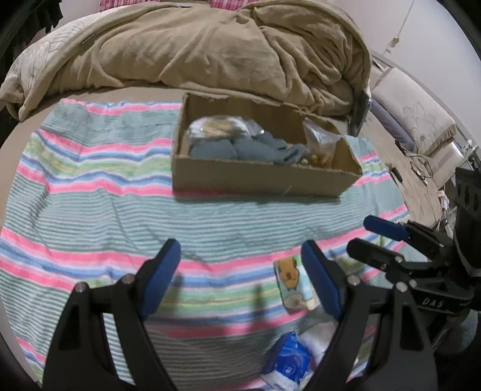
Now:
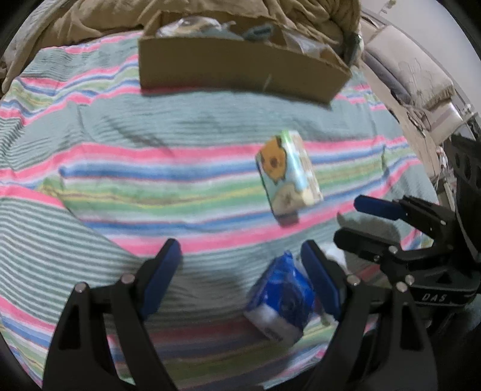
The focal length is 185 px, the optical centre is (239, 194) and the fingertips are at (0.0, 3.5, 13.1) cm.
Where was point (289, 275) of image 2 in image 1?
[292, 349]
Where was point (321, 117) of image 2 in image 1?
[330, 216]
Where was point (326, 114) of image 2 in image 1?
[335, 211]
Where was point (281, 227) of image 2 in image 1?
[289, 315]
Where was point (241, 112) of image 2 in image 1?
[265, 227]
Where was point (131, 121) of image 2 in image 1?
[171, 234]
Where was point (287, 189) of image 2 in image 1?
[297, 296]
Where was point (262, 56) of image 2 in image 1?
[286, 173]
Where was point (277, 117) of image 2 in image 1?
[293, 228]
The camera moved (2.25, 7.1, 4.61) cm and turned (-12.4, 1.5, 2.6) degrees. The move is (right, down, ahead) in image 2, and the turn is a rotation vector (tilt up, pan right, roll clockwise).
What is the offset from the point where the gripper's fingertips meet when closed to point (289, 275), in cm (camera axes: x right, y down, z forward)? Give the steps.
In image 1: (292, 349)
Lens distortion: too large to triangulate
Depth ≈ 13.5 cm
Right of the camera ≈ 4.0 cm
Down from the camera ≈ 6.5 cm
From the fingertips = (right, down, depth) - fingertips = (4.0, 6.5, 13.5) - (0.0, 3.5, 13.1) = (4.0, 3.0, 0.4) cm
Between the fingers? no
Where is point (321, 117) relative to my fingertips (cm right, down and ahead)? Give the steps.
In image 1: (330, 216)
Lens distortion: too large to triangulate
Depth ≈ 20.8 cm
Right of the camera ≈ 10.6 cm
Down from the camera ≈ -10.1 cm
From the fingertips = (right, down, depth) - fingertips = (10.6, -10.1, 20.8) - (0.0, 3.5, 13.1) = (10.6, -13.6, 7.7) cm
Between the fingers? no
